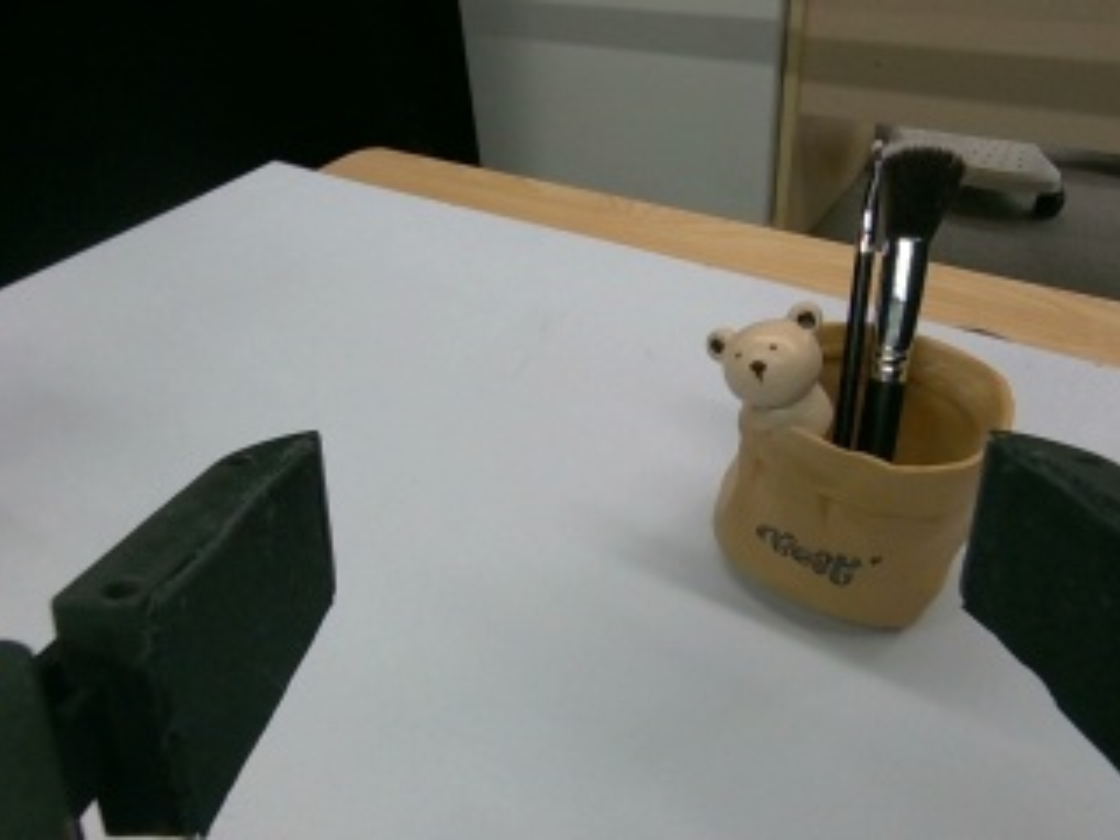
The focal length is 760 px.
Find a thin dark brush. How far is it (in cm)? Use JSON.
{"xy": [922, 166], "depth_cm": 23.4}
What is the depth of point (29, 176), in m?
1.09
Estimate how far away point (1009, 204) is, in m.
1.73
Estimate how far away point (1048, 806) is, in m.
0.21
